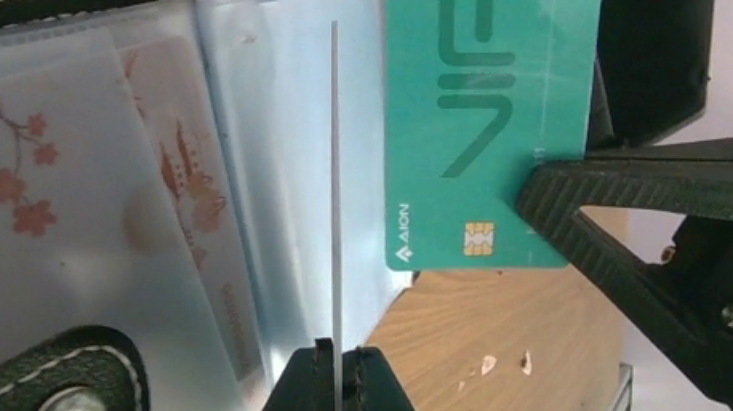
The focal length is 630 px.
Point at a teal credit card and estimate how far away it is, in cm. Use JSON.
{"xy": [492, 48], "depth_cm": 16.2}
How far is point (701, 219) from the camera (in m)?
0.189
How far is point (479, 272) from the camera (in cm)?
27.3
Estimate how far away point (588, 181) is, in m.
0.166
